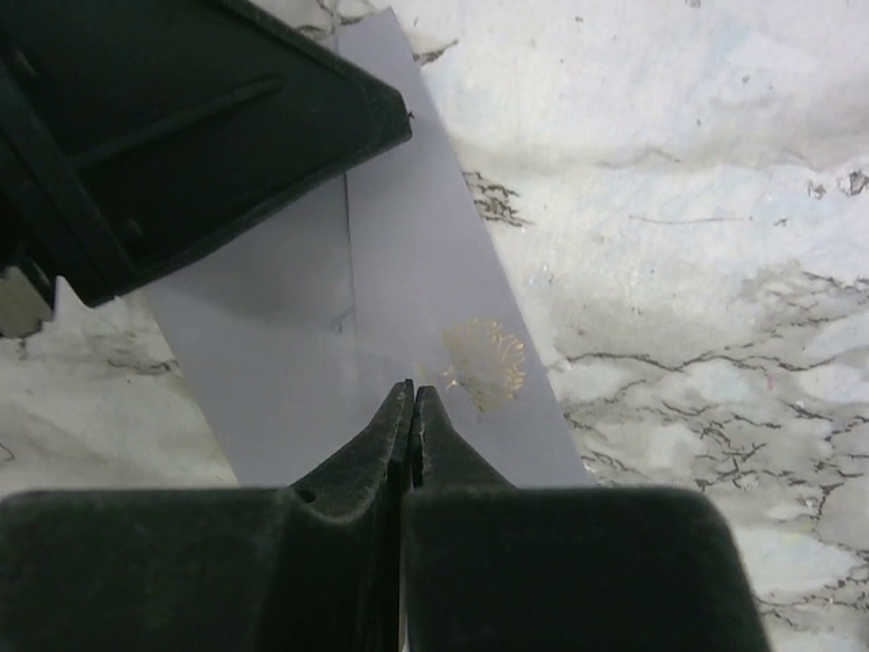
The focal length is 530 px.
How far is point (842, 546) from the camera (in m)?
0.18
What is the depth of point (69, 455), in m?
0.18
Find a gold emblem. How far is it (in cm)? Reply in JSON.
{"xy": [486, 356], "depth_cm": 17.4}
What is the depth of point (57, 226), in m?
0.09
